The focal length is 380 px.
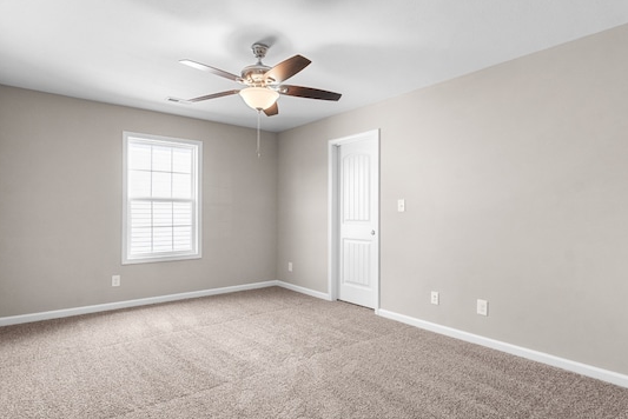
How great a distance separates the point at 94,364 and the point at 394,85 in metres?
3.58

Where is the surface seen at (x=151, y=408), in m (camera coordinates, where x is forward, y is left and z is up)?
(2.14, 0.96, -1.17)

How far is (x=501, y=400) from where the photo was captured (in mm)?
2351

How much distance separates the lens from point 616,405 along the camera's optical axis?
234cm

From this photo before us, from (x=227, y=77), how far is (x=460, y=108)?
85.8 inches

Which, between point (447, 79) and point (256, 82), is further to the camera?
point (447, 79)

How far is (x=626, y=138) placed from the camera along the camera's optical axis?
2.62 metres

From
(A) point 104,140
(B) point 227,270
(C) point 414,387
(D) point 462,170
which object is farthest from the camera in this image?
(B) point 227,270

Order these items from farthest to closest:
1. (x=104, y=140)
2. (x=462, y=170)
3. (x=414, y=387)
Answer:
(x=104, y=140) > (x=462, y=170) > (x=414, y=387)

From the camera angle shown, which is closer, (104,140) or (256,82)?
(256,82)

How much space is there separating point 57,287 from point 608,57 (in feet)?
17.3

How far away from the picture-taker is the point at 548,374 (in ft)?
9.01

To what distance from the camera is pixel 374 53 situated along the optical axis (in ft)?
9.95

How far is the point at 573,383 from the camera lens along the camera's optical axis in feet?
8.61

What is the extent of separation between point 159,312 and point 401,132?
3340 mm

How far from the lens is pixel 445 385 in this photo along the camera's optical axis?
254 cm

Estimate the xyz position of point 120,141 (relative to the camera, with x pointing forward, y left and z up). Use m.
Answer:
(4.34, 2.28, 0.80)

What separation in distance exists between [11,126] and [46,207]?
2.84ft

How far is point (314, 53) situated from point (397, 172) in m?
1.64

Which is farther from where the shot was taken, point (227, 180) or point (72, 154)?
point (227, 180)

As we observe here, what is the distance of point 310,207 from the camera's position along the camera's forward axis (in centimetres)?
523

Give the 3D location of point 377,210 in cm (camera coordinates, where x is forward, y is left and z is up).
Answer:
(431, -71, -1)

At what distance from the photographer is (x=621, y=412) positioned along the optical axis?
2259mm
